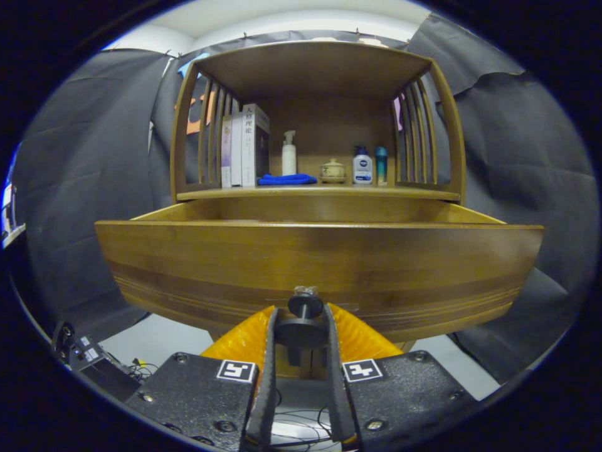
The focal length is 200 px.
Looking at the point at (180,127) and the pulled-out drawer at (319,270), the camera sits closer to the pulled-out drawer at (319,270).
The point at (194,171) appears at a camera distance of 93.7 centimeters.
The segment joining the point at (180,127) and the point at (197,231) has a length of 33.0 centimeters.
